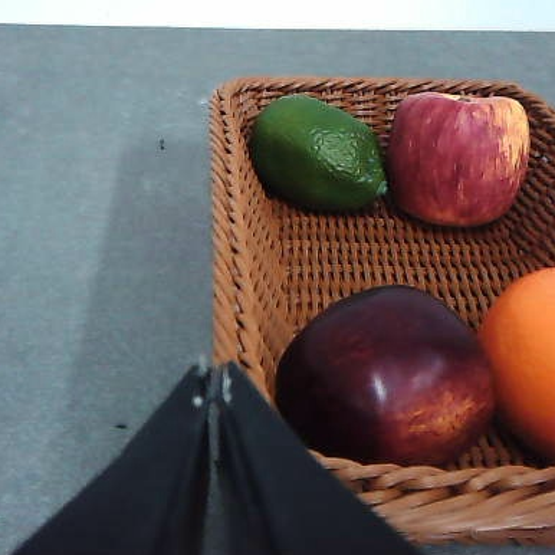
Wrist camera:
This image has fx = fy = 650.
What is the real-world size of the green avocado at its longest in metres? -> Best guess, 0.080 meters.
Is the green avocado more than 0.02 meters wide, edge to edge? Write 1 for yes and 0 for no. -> 1
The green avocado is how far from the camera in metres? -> Roughly 0.346 meters from the viewpoint.
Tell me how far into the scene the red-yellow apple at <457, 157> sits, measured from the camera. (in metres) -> 0.325 meters, roughly.
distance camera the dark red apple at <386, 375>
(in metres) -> It's about 0.196 meters away.
